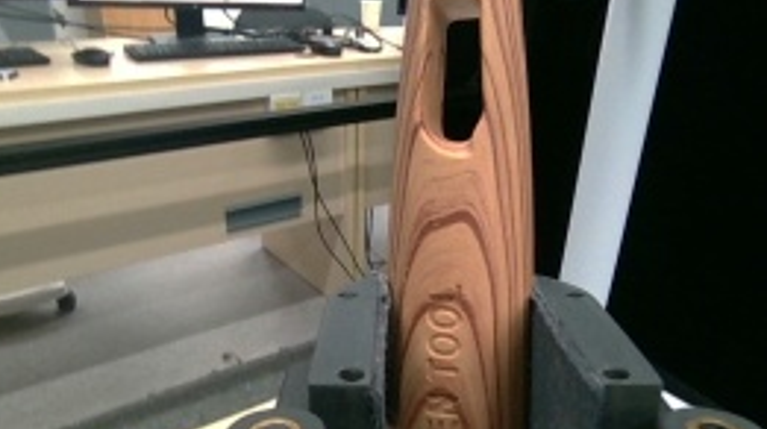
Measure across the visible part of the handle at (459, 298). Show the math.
Physical span ≈ 2.1 cm
Opposite edges: (392, 298), (530, 298)
Apparent span = 530 - 392 = 138 px
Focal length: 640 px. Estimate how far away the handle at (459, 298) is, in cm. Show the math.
Depth = focal length × physical span / apparent span = 640 × 2.1 / 138 = 9.7 cm
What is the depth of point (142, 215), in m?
1.48
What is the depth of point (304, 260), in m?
2.12
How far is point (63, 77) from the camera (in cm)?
130.9
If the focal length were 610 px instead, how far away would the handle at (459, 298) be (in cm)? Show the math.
Depth = focal length × physical span / apparent span = 610 × 2.1 / 138 = 9.3 cm
